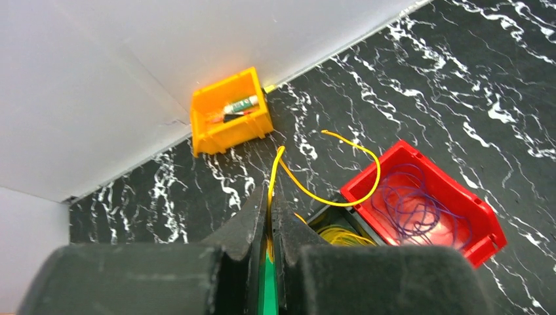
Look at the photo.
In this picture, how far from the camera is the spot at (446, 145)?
0.461 m
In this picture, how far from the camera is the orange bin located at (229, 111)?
0.610 m
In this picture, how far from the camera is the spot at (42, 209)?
0.653 m
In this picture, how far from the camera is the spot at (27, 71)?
0.444 m
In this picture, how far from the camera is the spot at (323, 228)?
0.452 m
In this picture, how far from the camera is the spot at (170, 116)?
0.622 m
